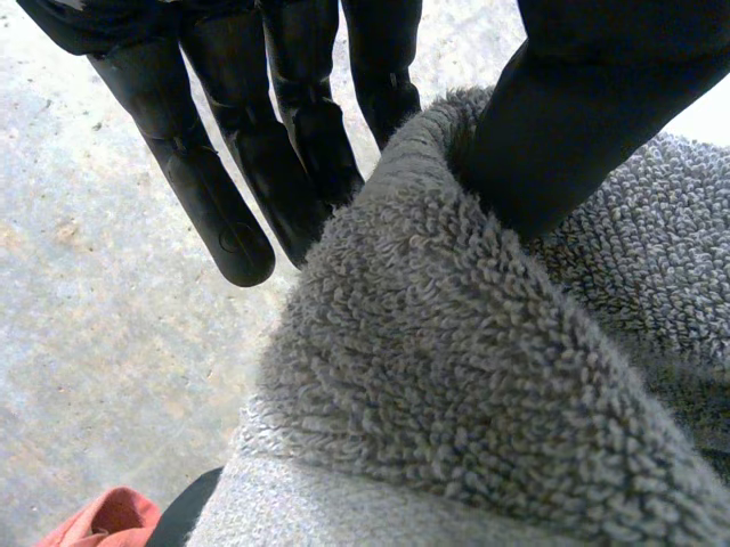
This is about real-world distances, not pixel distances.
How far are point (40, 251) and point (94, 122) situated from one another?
0.584 ft

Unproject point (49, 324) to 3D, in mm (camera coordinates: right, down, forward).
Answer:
(-399, 59, 560)

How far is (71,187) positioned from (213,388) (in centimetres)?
32.0

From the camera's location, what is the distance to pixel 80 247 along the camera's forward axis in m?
0.570

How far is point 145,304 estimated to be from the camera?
593 mm

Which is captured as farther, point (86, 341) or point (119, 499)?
point (86, 341)

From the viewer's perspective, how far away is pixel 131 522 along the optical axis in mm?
402

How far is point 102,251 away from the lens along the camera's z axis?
577 mm

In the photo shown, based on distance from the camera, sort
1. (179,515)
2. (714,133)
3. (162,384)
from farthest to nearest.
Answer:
(162,384) → (714,133) → (179,515)

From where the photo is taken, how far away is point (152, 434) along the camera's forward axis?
596 mm

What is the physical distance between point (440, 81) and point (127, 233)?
526 millimetres

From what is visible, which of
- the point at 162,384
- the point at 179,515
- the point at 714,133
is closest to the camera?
the point at 179,515

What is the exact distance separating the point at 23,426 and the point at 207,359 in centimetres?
22.8

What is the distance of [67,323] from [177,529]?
35.7 centimetres

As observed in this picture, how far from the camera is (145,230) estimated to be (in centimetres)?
59.3

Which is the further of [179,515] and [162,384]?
[162,384]

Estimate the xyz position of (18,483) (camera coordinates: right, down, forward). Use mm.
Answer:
(-430, 256, 551)

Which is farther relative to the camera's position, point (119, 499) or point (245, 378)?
point (245, 378)

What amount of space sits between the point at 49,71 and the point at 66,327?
32.5 centimetres

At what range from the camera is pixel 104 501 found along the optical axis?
0.390 metres

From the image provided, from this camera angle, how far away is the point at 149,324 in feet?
1.952

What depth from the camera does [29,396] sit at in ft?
1.814

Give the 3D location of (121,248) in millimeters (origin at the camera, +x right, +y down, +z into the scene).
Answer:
(-321, -37, 584)
